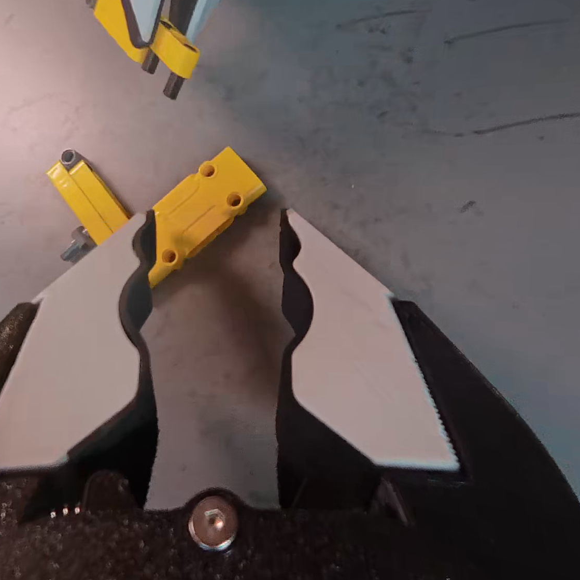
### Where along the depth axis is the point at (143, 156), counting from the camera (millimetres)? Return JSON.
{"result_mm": 164}

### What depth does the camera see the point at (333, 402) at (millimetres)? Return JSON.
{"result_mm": 76}

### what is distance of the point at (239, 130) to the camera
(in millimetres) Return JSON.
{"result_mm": 162}

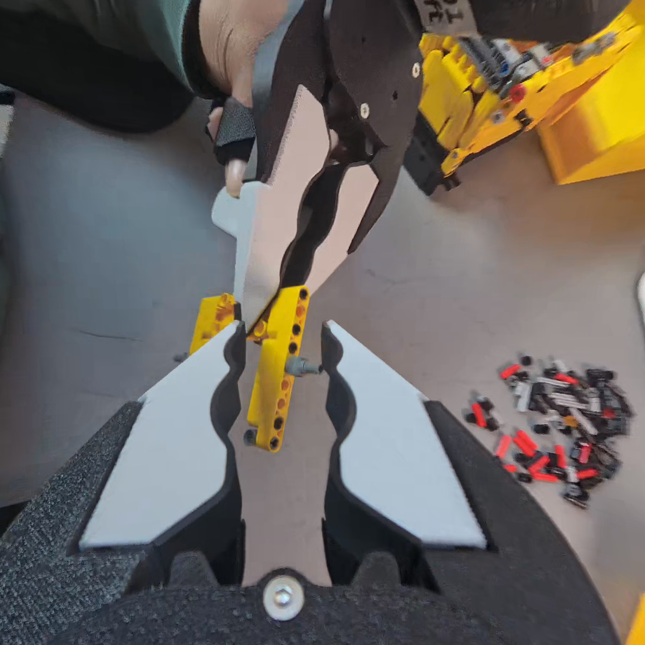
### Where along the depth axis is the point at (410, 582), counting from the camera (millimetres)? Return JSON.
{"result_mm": 64}

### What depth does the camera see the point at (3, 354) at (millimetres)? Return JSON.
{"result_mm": 206}

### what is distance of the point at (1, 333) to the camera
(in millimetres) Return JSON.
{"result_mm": 210}

